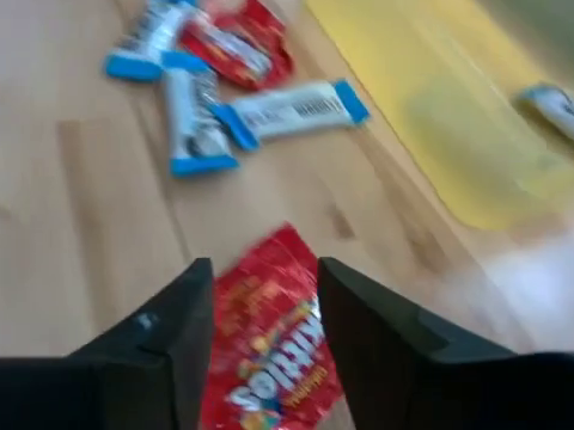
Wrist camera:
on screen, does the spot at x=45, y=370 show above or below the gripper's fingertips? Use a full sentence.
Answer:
In the photo, the spot at x=45, y=370 is below the gripper's fingertips.
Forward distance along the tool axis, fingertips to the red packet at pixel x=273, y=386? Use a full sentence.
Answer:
Along where the gripper points, the separation between its tips and the red packet at pixel x=273, y=386 is 2 cm.
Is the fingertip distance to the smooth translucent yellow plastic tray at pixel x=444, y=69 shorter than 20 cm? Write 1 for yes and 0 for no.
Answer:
0
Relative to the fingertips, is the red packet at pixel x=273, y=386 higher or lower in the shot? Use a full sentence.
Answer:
In the shot, the red packet at pixel x=273, y=386 appears lower than the fingertips.
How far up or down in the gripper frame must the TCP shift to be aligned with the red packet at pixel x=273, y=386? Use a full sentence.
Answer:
The TCP, moving up or down in the gripper's own frame to center on the red packet at pixel x=273, y=386, needs to go 6 cm down.
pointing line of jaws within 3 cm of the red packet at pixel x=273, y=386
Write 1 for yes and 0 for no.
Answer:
0
